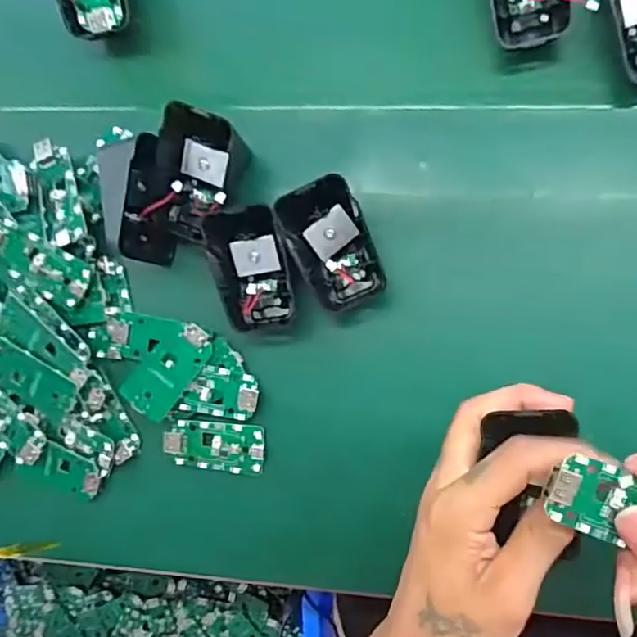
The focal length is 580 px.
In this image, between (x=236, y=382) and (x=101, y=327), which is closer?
(x=236, y=382)

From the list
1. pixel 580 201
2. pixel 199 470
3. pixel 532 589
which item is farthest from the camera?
pixel 199 470

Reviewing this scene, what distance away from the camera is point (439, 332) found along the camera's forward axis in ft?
1.251

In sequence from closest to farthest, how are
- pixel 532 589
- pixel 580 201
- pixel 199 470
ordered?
pixel 532 589 < pixel 580 201 < pixel 199 470

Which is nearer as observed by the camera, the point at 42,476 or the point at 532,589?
the point at 532,589

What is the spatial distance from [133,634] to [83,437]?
479mm

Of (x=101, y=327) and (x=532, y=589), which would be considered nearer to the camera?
(x=532, y=589)

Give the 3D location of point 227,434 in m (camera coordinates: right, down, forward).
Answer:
(-0.056, 0.075, 0.369)

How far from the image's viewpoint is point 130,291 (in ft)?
1.320

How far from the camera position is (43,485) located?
1.319ft

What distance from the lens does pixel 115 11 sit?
41.3cm

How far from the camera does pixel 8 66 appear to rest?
71.9cm

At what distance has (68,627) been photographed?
0.753m

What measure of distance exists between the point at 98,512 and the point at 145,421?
7.4cm

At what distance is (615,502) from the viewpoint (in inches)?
8.43

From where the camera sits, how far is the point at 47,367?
386mm

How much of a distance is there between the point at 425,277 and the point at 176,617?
60.0 cm

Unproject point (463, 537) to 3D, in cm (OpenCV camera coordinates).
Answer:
(6.0, 9.0, 22.1)

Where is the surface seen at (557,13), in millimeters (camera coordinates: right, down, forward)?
(136, -167, 342)

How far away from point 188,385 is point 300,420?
2.87 inches

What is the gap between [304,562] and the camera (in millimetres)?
379

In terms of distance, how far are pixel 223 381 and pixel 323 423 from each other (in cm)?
7.0

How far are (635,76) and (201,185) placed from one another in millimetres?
258
